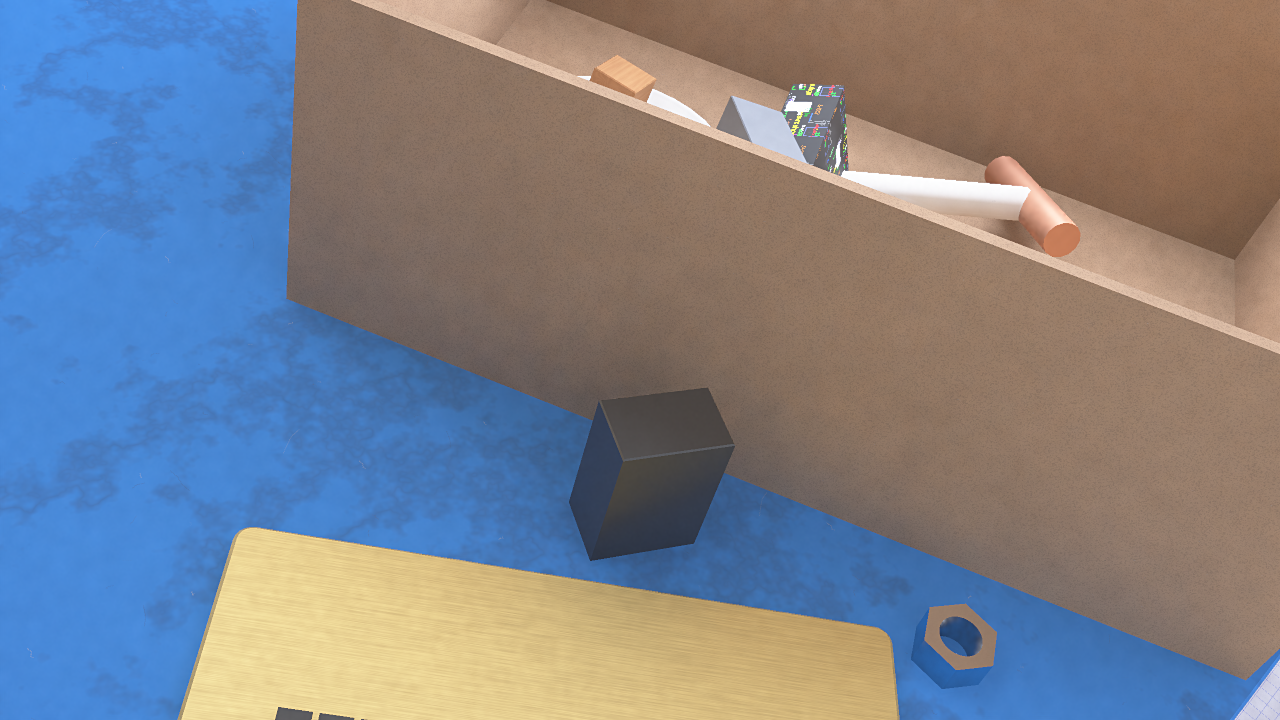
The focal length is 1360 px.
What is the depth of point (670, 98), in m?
1.00
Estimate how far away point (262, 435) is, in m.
0.74
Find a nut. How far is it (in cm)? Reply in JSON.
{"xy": [963, 633], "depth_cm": 74.1}
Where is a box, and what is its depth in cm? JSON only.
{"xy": [649, 472], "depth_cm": 68.3}
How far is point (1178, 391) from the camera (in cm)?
65.4
